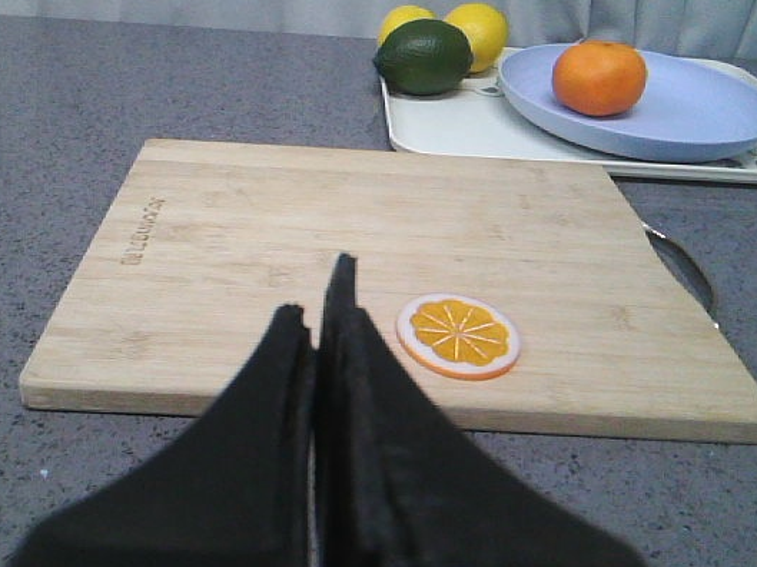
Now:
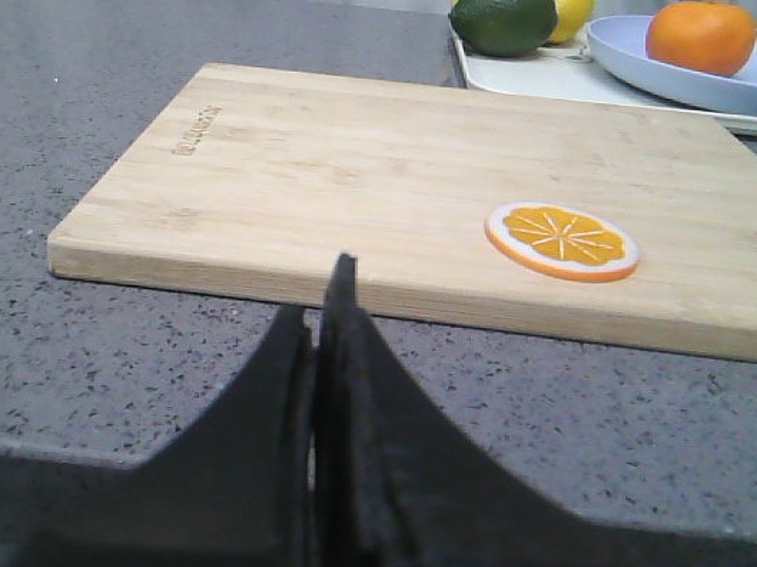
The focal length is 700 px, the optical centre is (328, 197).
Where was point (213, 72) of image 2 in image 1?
[154, 151]
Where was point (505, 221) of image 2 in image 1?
[412, 320]
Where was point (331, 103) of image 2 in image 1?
[264, 183]
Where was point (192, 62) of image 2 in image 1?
[134, 128]
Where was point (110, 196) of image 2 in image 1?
[69, 325]
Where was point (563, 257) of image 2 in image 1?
[457, 357]
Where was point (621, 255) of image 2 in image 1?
[505, 350]
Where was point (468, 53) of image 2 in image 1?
[393, 94]
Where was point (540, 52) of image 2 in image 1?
[459, 85]
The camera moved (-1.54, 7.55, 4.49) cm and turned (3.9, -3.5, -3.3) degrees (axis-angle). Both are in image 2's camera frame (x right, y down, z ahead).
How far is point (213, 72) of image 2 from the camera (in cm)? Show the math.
In image 1: (154, 151)
Lens distortion: small
Without the rotation = (154, 151) rotated by (-3.9, 3.5, 3.3) degrees = (201, 190)
Shift in y = 190 - 72 = 118 px
Pixels from centre = 190 - 197 = -7 px
Depth = (focal length * move down - pixels from centre * move ahead) / shift = (700 * 7.55 - (-7) * 4.49) / 118 = (5285 - (-31.43)) / 118 = 5316.43 / 118 = 45.1 cm
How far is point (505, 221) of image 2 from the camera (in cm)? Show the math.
In image 1: (412, 320)
Lens distortion: small
Without the rotation = (412, 320) rotated by (-3.9, 3.5, 3.3) degrees = (448, 377)
Shift in y = 377 - 221 = 156 px
Pixels from centre = 377 - 197 = 180 px
Depth = (focal length * move down - pixels from centre * move ahead) / shift = (700 * 7.55 - 180 * 4.49) / 156 = (5285 - 808.2) / 156 = 4476.8 / 156 = 28.7 cm
